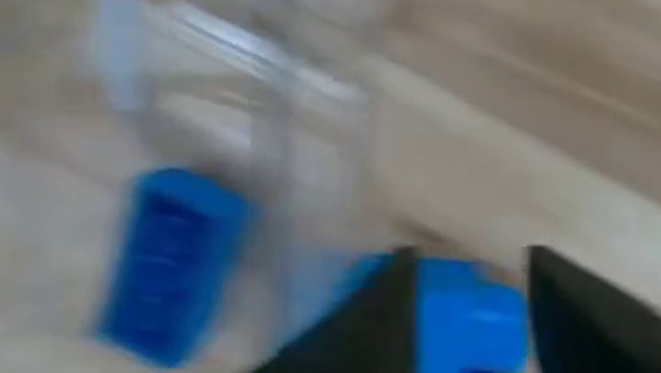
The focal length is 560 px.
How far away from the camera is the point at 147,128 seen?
224 mm

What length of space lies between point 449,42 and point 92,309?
0.18 metres

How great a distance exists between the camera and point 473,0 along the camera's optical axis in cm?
17.3

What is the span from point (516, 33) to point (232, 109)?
10.4 cm

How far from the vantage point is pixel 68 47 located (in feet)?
0.75

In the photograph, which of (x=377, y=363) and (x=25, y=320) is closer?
(x=377, y=363)

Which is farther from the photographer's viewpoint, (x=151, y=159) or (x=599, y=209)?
(x=151, y=159)

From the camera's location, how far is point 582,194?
0.17 m

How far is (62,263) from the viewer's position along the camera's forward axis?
0.25m

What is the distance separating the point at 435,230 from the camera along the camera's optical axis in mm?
194

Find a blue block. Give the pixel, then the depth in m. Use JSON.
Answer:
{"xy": [459, 363], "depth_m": 0.171}

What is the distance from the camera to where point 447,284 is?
176mm

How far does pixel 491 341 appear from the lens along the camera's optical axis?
0.17 m

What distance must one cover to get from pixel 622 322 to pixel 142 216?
6.58 inches

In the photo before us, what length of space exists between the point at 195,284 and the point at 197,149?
0.164 ft

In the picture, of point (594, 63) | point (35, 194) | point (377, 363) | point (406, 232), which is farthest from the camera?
point (35, 194)

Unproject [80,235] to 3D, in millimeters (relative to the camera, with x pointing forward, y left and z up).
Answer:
(246, 99, -20)

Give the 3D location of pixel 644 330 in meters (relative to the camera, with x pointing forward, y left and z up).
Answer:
(0.065, -0.039, -0.018)
